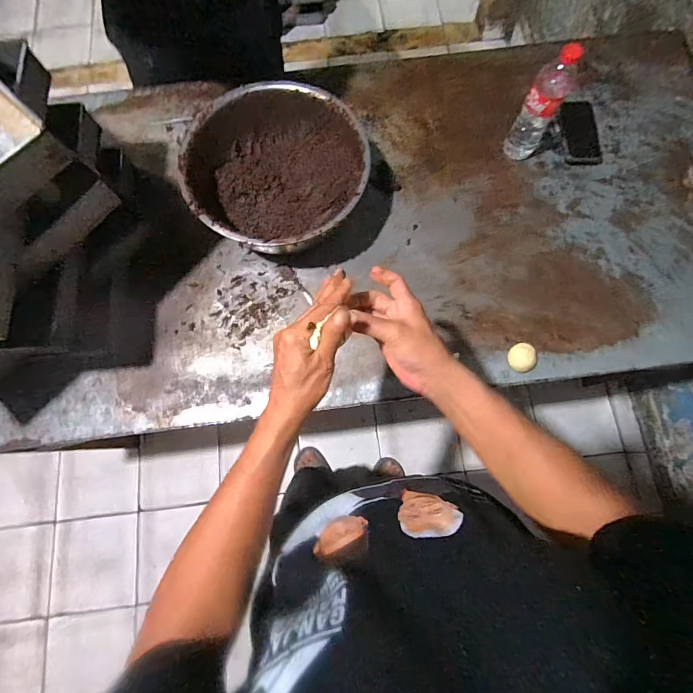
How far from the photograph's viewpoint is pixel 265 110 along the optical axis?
2.561 ft

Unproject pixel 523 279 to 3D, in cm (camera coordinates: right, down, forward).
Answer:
(36.9, -14.0, 77.0)

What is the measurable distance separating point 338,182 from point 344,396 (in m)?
0.418

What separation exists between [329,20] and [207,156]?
1.745 meters

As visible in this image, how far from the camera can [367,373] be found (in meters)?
0.721

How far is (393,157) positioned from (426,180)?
0.321 feet

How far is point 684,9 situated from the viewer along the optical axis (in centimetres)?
100.1

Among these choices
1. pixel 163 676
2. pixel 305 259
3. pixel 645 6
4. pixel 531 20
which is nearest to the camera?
pixel 163 676

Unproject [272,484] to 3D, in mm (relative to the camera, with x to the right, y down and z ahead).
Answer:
(-72, 135, 368)

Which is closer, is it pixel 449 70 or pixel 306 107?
pixel 306 107

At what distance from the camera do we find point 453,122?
2.774 ft

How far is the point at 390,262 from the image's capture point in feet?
2.545

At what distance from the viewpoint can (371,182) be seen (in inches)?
31.18

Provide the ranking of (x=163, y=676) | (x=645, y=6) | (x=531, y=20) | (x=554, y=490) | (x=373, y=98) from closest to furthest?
(x=163, y=676) → (x=554, y=490) → (x=373, y=98) → (x=645, y=6) → (x=531, y=20)

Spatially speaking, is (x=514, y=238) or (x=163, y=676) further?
(x=514, y=238)

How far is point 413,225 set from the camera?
788 millimetres

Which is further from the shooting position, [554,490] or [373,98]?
[373,98]

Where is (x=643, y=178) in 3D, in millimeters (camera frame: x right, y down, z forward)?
(651, -369, 807)

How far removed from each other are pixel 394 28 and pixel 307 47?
17.61 inches

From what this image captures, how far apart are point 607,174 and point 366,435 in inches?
43.20

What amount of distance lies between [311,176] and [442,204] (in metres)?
0.285

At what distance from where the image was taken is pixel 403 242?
78.2 cm

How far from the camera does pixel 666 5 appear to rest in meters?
1.057
